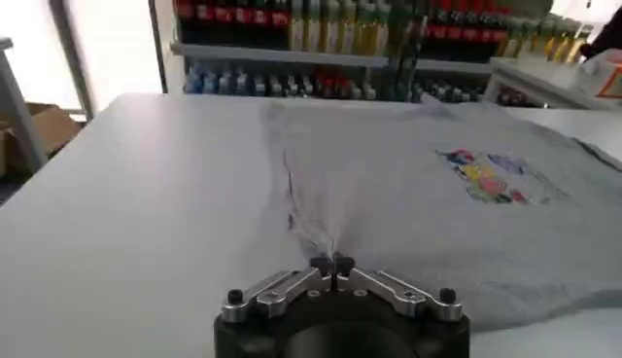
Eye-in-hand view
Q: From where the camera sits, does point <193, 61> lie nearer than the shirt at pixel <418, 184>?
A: No.
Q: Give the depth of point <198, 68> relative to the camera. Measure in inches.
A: Approximately 57.9 in.
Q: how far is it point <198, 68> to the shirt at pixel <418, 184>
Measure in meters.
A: It comes to 1.354 m.
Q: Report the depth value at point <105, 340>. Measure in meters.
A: 0.218 m or so.
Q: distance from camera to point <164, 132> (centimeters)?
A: The camera is 48.2 cm from point <164, 132>.
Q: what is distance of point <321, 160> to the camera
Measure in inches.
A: Roughly 17.7 in from the viewpoint.
